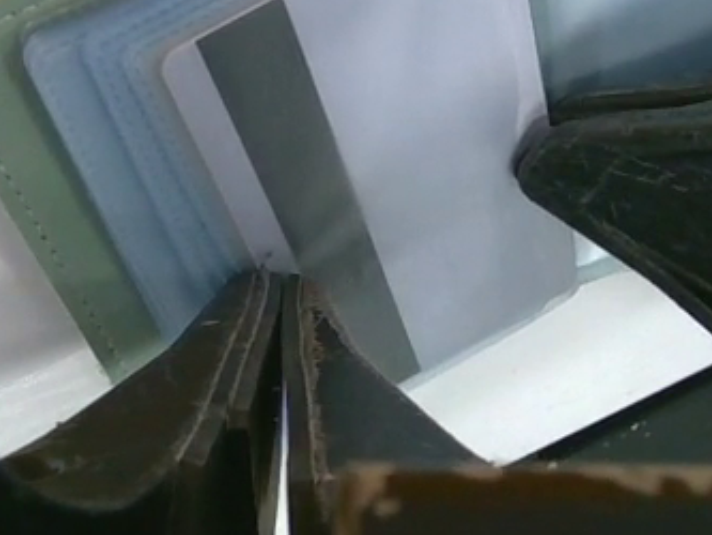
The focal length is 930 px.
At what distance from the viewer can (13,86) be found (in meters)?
0.120

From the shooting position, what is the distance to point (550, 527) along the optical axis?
0.108 ft

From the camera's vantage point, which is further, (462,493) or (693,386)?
(693,386)

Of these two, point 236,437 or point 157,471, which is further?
point 236,437

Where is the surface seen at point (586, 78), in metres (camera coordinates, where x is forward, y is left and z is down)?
(0.158, -0.039, -0.032)

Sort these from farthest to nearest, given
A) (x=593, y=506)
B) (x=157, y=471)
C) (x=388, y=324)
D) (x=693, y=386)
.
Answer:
(x=693, y=386) > (x=388, y=324) > (x=157, y=471) > (x=593, y=506)

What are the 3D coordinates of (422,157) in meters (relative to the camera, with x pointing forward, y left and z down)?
(0.148, -0.010, -0.018)

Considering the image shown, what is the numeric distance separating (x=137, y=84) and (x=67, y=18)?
0.013 m

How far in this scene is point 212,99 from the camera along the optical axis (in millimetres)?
127

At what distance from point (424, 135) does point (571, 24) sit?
0.103 ft

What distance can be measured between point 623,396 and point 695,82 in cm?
10.1

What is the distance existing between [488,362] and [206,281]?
0.260 feet

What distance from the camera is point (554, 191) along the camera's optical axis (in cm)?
15.4

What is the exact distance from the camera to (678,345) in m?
0.231

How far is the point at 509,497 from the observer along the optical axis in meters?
0.034

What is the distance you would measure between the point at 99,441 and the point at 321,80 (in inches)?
2.74

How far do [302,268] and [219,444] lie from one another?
0.069 m

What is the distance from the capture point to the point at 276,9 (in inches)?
4.86

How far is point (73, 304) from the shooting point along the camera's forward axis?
0.469 ft

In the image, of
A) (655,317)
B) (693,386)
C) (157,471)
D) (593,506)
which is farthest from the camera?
(693,386)

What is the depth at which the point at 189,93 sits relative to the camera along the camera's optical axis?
12.6cm

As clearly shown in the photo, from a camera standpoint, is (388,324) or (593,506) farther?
(388,324)

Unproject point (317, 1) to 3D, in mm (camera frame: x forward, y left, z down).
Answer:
(125, 5, -37)
